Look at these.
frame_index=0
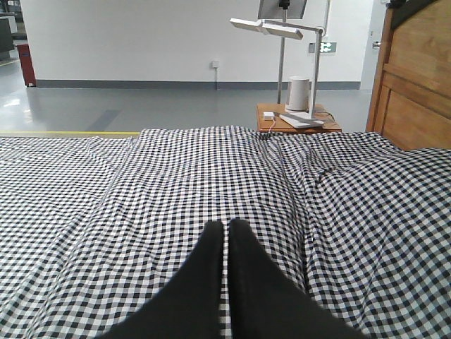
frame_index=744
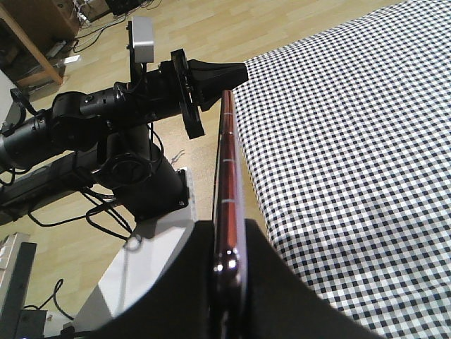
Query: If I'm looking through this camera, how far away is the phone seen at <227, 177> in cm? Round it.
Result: approximately 12 cm
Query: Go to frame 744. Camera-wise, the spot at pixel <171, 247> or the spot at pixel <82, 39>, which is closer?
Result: the spot at pixel <171, 247>
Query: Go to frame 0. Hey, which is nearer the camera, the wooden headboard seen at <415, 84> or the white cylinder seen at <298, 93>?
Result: the wooden headboard
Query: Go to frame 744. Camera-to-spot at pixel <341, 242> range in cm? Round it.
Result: approximately 74 cm
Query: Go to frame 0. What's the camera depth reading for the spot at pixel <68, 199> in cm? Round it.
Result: approximately 106 cm
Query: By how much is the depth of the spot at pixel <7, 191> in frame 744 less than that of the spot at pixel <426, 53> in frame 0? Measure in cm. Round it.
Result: 55 cm
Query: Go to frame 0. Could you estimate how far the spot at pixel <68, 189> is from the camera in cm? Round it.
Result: approximately 112 cm
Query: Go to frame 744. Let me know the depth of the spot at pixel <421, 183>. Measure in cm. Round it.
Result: approximately 76 cm
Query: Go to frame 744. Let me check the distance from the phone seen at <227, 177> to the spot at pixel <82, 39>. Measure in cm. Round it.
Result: approximately 347 cm
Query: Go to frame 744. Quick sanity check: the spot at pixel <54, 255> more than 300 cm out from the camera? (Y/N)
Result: N
